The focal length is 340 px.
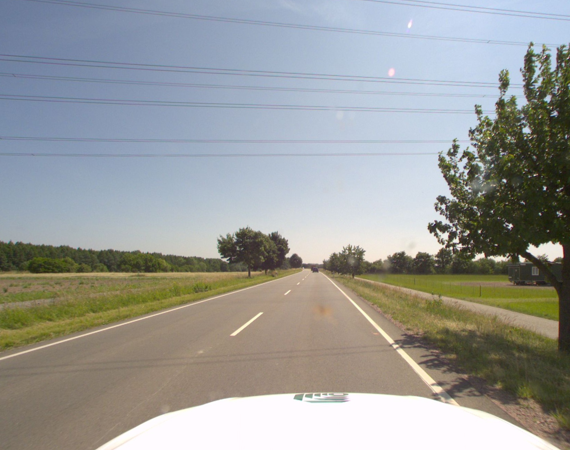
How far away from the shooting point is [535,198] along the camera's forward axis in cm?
572

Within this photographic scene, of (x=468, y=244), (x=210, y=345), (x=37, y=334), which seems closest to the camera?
(x=210, y=345)

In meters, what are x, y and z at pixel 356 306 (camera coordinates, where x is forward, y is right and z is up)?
(12.52, 2.78, -3.12)

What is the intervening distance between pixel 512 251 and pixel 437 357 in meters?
3.30

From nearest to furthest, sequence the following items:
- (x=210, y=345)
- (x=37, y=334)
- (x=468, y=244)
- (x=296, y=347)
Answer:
1. (x=296, y=347)
2. (x=210, y=345)
3. (x=468, y=244)
4. (x=37, y=334)

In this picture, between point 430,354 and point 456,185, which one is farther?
point 456,185

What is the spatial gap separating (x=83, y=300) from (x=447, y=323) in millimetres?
13101

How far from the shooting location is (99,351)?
254 inches

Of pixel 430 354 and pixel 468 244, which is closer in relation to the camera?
pixel 430 354

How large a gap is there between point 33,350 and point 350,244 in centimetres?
4930

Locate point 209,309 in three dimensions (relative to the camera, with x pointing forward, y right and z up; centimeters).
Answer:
(1276, -282, -320)

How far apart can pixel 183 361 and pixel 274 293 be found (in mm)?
14960

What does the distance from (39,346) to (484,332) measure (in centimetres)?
963

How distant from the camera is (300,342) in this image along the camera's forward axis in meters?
6.57

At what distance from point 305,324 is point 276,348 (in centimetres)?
282

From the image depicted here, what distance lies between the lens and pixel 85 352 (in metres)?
6.40

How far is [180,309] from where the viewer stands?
13.0 m

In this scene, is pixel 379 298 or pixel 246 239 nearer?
pixel 379 298

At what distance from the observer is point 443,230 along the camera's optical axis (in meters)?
7.79

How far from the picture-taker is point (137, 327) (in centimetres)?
925

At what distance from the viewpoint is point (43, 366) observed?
18.4ft

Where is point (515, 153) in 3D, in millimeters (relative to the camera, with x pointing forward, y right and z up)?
(5318, 3778, 1140)

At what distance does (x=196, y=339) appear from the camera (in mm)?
7373
